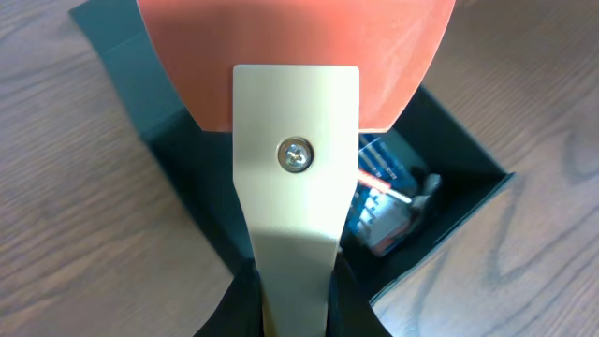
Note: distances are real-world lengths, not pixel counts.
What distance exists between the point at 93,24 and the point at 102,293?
29.1cm

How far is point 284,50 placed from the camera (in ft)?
0.234

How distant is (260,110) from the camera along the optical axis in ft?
0.236

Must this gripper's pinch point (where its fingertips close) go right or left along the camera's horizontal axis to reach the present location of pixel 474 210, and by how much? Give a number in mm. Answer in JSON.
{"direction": "right", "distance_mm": 120}

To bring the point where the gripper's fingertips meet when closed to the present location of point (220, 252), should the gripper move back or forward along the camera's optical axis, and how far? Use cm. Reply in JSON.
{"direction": "forward", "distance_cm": 11.5}

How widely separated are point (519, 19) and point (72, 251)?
0.540m

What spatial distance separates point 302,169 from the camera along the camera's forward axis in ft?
0.244

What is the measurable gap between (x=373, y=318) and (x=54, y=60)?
41.6cm

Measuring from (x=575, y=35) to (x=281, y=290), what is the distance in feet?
1.547

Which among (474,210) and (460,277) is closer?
(474,210)

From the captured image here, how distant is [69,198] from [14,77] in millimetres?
157

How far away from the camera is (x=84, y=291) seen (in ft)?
0.847

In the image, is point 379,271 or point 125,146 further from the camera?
point 125,146

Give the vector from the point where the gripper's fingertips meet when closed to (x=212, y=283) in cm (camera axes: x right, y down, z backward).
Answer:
(-7.6, 6.6, -16.8)

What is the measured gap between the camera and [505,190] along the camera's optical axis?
0.297 m

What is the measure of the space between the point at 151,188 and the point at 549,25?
48.5 centimetres

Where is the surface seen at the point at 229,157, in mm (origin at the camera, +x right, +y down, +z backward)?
(-69, -11, -294)

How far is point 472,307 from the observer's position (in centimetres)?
26.4

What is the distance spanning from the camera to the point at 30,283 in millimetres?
259

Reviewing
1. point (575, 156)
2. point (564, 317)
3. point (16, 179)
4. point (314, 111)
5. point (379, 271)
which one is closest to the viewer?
point (314, 111)

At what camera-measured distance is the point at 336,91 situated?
0.072m

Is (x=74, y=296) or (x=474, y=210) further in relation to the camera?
(x=74, y=296)

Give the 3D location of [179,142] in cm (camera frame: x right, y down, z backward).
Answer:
(-9.7, -2.1, -24.0)

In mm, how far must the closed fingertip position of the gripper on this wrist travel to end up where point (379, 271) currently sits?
162

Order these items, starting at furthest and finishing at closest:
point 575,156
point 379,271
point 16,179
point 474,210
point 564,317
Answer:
point 575,156
point 16,179
point 564,317
point 379,271
point 474,210

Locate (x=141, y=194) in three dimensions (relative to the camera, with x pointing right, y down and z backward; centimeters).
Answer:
(-15.1, 2.4, -28.5)

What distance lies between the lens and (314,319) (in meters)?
0.083
